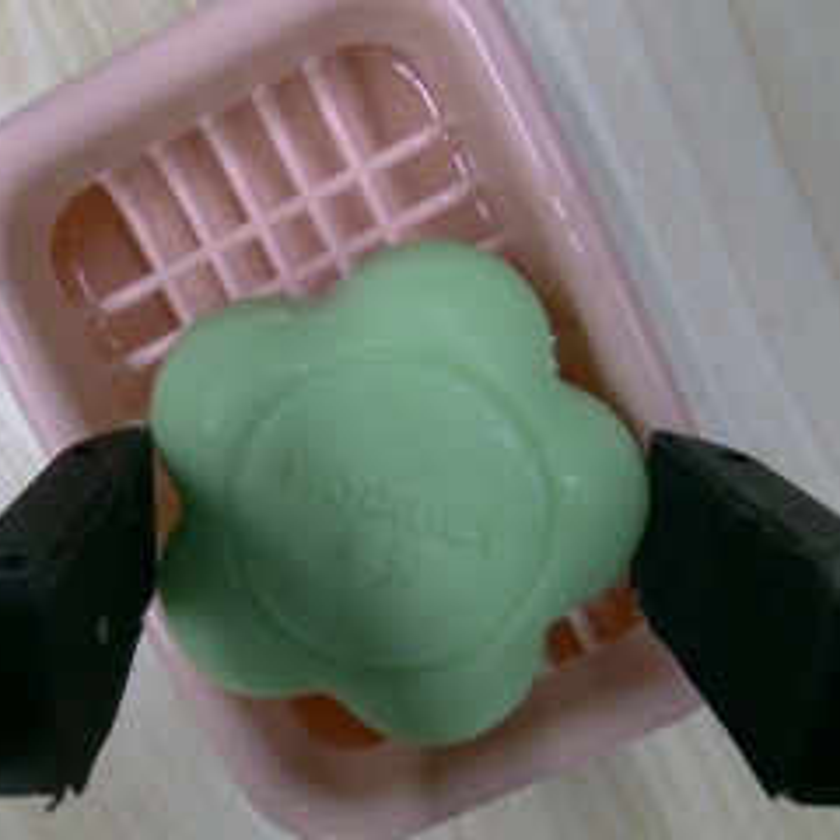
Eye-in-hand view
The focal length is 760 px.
Is the pink slatted soap dish near (x=54, y=173) closer to the image's left edge than to its right edge?

Yes.

If someone blew on the pink slatted soap dish near (x=54, y=173) from the side facing away from the middle of the photo, which way would it drift in the image, right or left?

Right.

